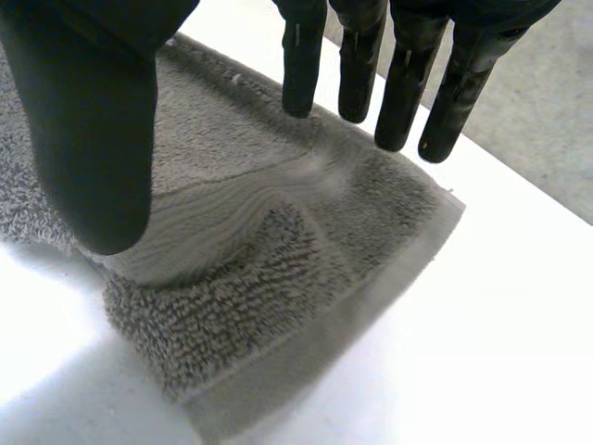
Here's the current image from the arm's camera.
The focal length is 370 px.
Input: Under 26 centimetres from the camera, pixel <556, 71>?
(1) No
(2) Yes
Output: (1) No
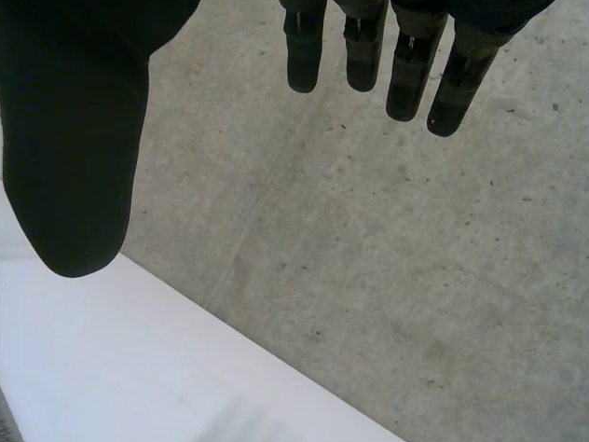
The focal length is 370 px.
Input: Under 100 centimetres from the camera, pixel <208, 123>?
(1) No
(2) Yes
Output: (2) Yes
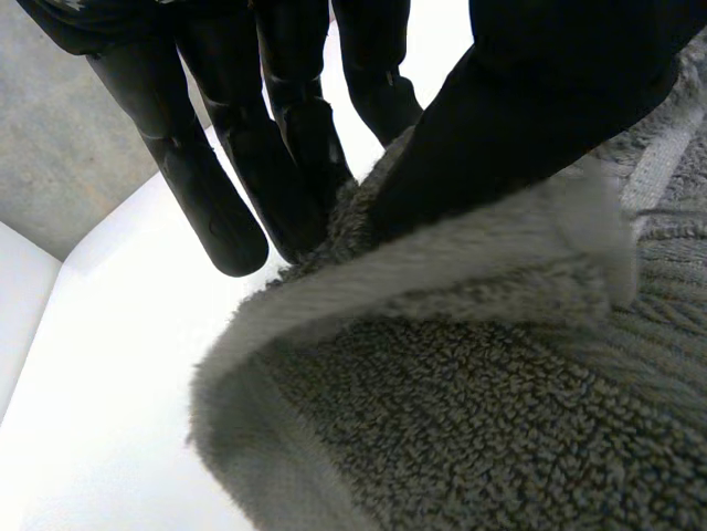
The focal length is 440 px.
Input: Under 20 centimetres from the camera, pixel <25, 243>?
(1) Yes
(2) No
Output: (2) No
